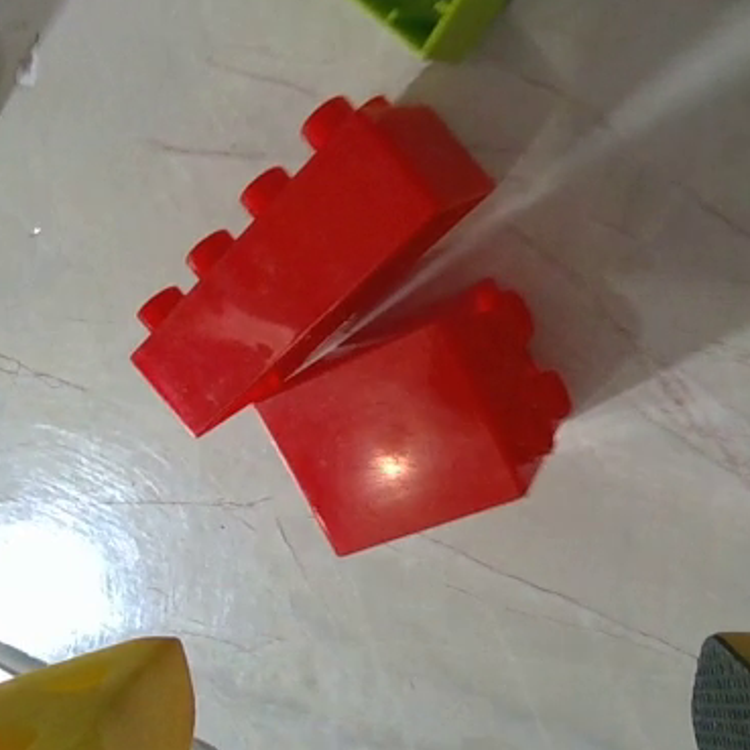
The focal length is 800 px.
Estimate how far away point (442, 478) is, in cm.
12.9
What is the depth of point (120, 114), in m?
0.163
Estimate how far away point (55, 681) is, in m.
0.078
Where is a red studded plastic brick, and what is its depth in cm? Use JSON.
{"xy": [340, 228], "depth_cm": 12.1}
